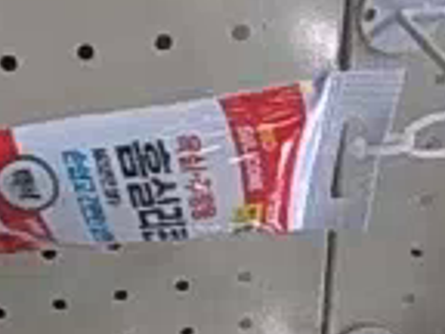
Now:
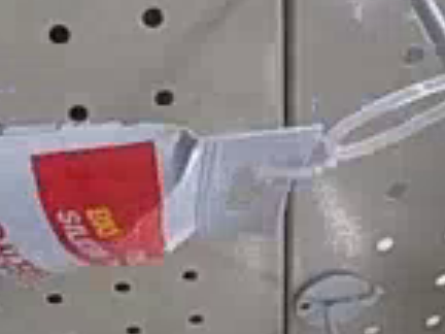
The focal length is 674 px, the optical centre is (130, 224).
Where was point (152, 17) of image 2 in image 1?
hidden
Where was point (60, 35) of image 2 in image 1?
hidden
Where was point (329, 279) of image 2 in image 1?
[360, 330]
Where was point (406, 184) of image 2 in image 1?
[424, 247]
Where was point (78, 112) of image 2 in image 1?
hidden
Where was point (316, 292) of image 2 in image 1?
out of view
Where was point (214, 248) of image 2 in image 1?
[267, 299]
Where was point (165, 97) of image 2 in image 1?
hidden
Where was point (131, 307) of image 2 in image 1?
out of view
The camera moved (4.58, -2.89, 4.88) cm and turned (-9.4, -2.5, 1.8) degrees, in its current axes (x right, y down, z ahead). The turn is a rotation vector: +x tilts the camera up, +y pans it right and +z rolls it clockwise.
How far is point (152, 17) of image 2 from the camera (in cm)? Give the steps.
In image 1: hidden, so can't triangulate
Depth ≈ 20.3 cm
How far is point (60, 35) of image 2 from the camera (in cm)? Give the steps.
In image 1: hidden, so can't triangulate
Depth ≈ 20.5 cm
